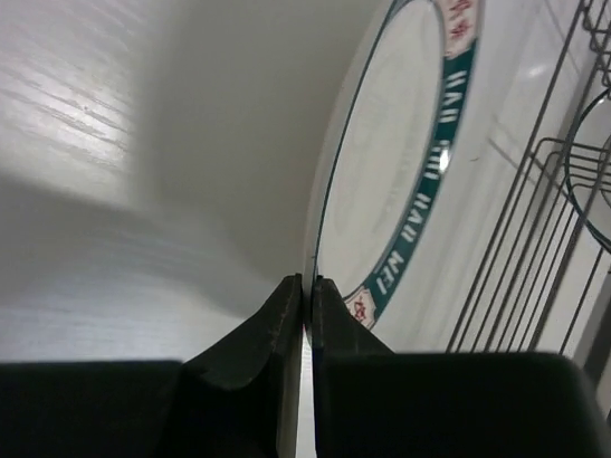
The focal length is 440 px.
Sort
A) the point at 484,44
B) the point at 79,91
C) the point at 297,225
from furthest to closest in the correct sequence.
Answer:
the point at 484,44, the point at 297,225, the point at 79,91

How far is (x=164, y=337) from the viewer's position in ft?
0.558

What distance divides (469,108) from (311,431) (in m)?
0.220

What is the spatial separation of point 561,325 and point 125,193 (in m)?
0.651

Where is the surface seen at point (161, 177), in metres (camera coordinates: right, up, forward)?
(-0.048, 0.018, 0.150)

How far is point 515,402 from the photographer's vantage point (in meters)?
0.031

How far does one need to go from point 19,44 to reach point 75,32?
0.014 meters

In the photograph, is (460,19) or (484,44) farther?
(484,44)

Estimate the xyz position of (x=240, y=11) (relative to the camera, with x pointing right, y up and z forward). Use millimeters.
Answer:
(-22, 74, 151)

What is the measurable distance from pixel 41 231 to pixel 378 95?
5.64 inches

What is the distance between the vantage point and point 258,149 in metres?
0.172

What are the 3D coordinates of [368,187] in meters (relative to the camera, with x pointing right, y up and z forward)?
(0.031, 0.021, 0.217)

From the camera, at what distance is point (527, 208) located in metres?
0.386

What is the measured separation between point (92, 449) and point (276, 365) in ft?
0.150

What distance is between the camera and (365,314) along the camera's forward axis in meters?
0.226

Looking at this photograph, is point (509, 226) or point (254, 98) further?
point (509, 226)

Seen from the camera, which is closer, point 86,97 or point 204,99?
point 86,97

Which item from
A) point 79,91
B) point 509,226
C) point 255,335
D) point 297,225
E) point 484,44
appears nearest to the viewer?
point 255,335

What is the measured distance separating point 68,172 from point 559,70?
372 millimetres

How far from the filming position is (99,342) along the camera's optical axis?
0.502ft

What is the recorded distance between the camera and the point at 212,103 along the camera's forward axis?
15.4cm

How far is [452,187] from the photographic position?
0.285 meters

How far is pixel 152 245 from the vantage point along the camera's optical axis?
0.155 metres
